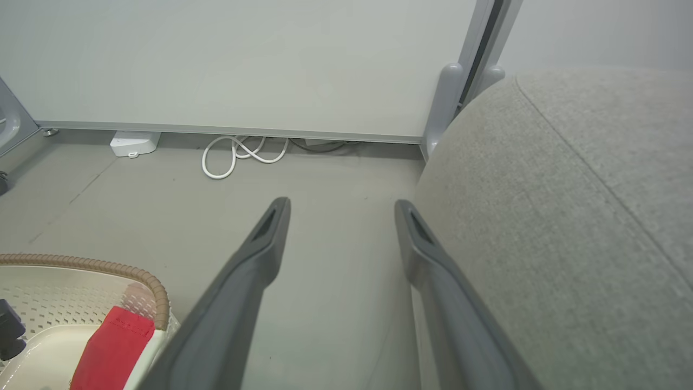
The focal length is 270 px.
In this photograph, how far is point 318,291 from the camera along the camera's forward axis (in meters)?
0.422

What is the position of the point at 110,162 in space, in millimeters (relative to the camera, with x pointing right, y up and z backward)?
(-557, 72, -614)

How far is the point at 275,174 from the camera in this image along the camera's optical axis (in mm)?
606

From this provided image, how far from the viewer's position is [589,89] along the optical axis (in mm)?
169

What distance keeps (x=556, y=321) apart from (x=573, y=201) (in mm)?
57

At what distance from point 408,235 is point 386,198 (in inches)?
19.32

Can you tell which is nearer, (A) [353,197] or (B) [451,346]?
(B) [451,346]

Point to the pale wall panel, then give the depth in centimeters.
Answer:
[244, 59], 48.6 centimeters

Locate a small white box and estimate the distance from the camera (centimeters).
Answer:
(133,144), 62.2 centimeters

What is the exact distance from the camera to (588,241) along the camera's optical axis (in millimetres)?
111

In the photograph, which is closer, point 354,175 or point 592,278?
point 592,278

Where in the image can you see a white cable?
[231,156]

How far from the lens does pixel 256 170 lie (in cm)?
61.4

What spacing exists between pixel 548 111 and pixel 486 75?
0.383 meters

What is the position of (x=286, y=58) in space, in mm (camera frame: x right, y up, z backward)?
(-107, 245, -482)

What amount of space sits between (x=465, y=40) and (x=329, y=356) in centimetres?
54.8

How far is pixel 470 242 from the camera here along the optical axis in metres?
0.180

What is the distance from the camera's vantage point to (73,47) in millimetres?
472

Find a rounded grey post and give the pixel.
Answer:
(442, 102)

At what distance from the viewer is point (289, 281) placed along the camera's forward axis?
1.417 ft

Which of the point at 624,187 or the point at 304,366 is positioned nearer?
the point at 624,187
